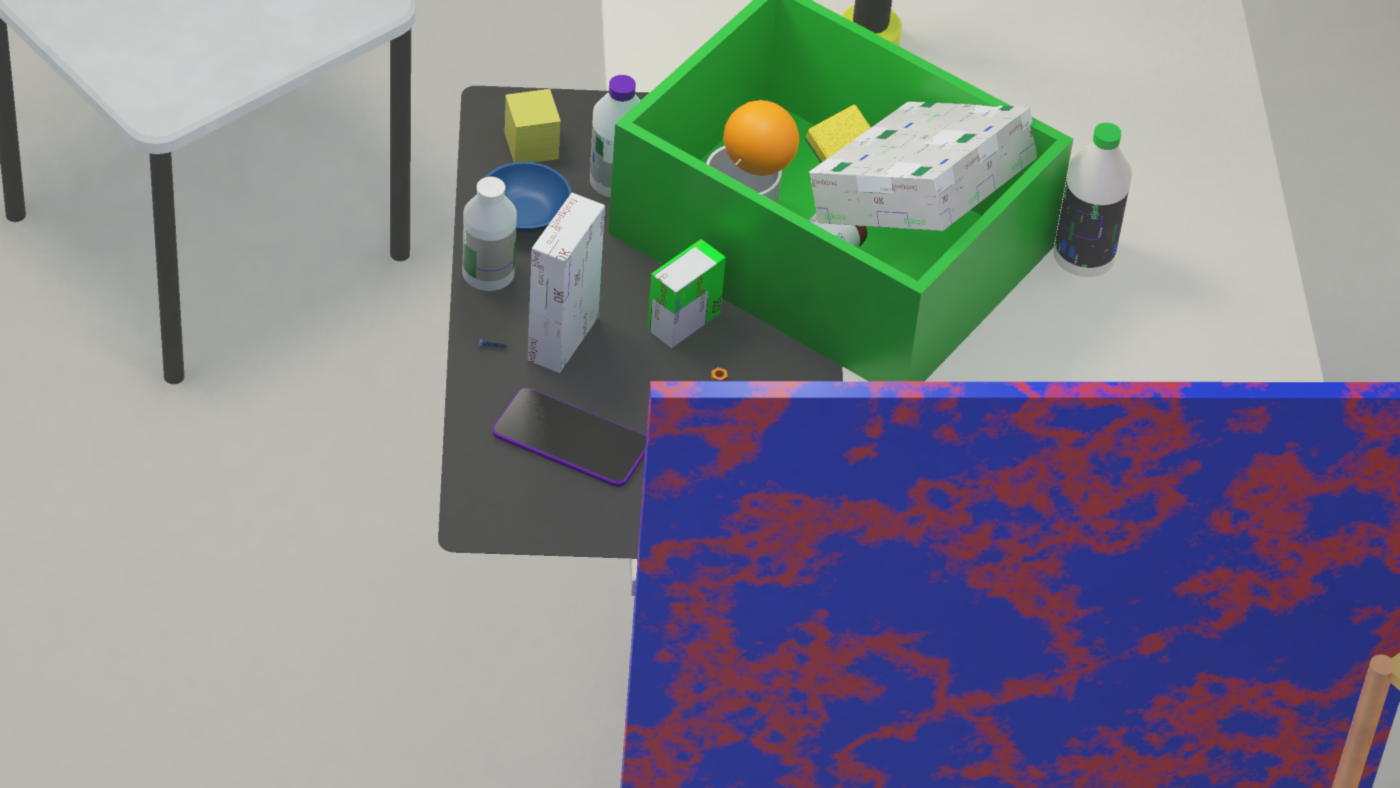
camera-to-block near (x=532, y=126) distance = 4.32 metres
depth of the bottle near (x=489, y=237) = 4.17 metres
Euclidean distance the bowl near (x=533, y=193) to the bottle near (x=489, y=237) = 0.17 metres
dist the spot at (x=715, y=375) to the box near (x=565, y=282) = 0.22 metres
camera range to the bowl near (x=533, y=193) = 4.33 metres
